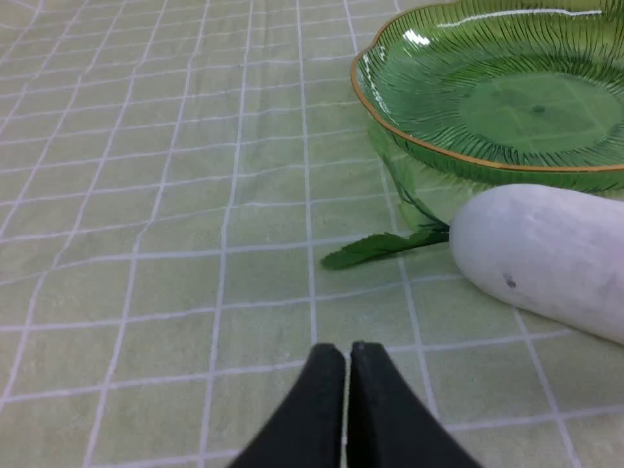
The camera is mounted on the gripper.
Question: How distant is point (350, 251) from point (126, 305)? Report lengths in millimetres. Reply in plain English.
Answer: 120 mm or so.

Question: Out of point (412, 422) and point (585, 134), which is closer in? Reply in plain English.
Answer: Point (412, 422) is nearer.

Question: How much farther from the viewer is point (251, 134) than point (126, 305)? Report lengths in millimetres. Reply in plain English.
Answer: By about 113 mm.

Question: Which one's further back, point (53, 129) or point (99, 377)? Reply in plain English.
Answer: Point (53, 129) is further away.

Question: Camera distance of point (350, 251)? Report lengths in millimetres. Reply in plain English.
Answer: I'd estimate 316 mm.

Question: Give the 3D distance separating point (53, 129) and point (99, 377). Report lengths in millimetres. Reply in plain English.
Answer: Around 254 mm, point to point.

